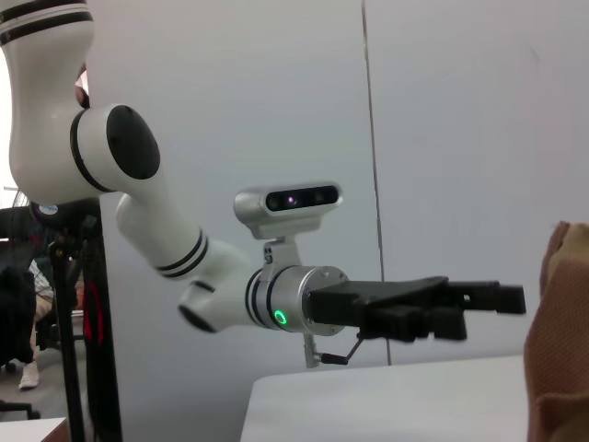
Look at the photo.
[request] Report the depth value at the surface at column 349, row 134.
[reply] About 82.5 cm from the camera.
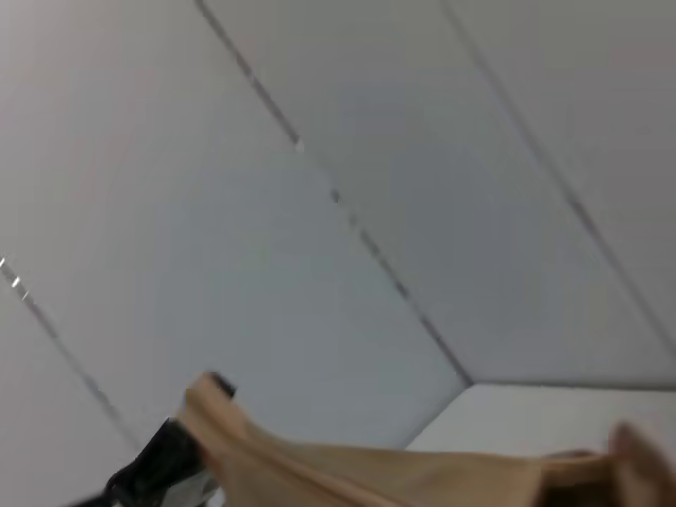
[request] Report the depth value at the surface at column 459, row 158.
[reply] About 71.9 cm from the camera.
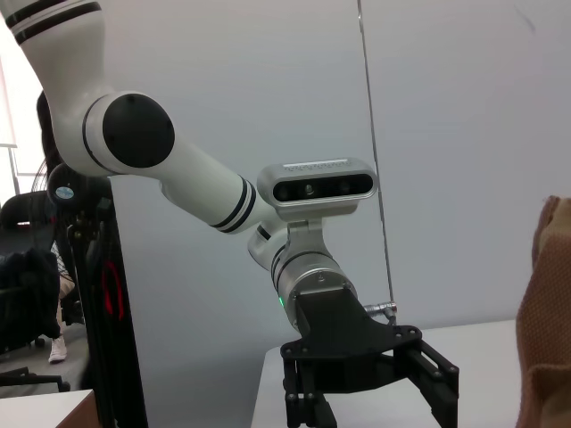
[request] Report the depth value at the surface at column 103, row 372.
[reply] About 170.5 cm from the camera.
